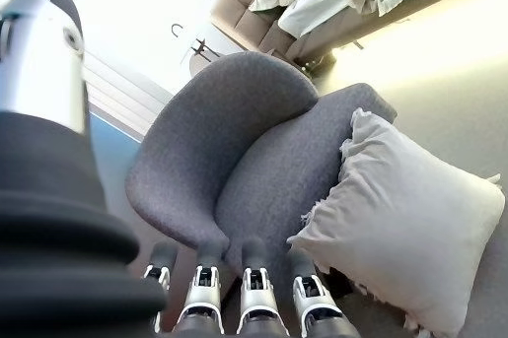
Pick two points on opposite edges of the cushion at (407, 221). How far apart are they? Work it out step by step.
Physical size: about 33.6 cm
Endpoints: (367, 290), (442, 161)
Size in pixels = sqrt((442 - 367)^2 + (290 - 161)^2) = 149 px
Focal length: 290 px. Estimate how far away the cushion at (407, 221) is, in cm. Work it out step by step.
Depth = focal length * physical size / size in pixels = 290 * 33.6 / 149 = 65.4 cm
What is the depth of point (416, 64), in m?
1.233
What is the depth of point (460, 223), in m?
0.613
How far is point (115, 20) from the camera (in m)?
1.927
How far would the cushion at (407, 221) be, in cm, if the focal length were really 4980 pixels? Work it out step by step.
Depth = focal length * physical size / size in pixels = 4980 * 33.6 / 149 = 1123.0 cm
